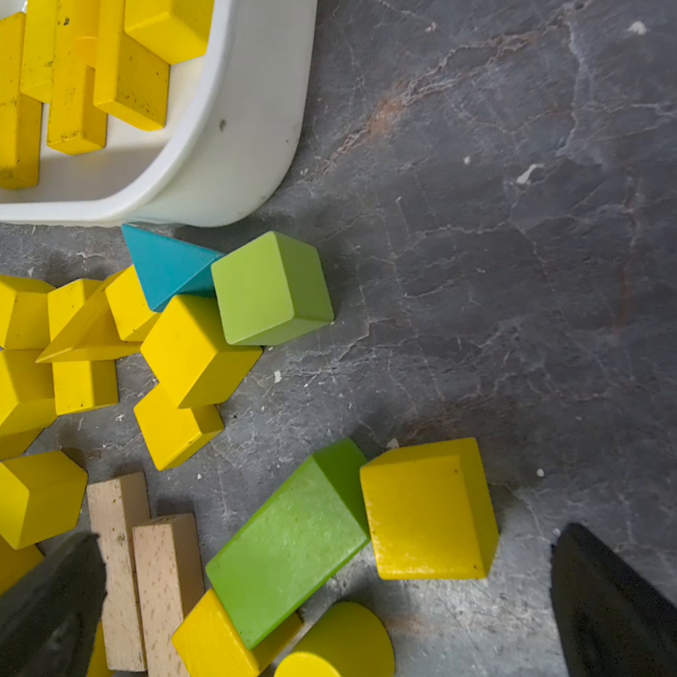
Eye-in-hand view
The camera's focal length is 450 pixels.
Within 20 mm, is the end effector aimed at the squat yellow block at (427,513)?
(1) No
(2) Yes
1
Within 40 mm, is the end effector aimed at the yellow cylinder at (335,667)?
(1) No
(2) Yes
1
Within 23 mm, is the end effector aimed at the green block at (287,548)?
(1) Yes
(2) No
2
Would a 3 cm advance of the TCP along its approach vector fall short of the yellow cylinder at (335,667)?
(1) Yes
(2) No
2
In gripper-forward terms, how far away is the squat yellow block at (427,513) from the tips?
2.5 cm
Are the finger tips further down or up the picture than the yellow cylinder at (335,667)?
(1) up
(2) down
1
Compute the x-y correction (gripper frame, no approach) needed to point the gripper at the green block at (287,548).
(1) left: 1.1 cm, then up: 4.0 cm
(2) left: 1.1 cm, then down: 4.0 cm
2
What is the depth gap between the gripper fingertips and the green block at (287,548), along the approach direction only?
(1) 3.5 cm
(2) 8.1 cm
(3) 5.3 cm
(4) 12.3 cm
1
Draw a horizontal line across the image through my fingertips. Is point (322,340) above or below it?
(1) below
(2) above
2
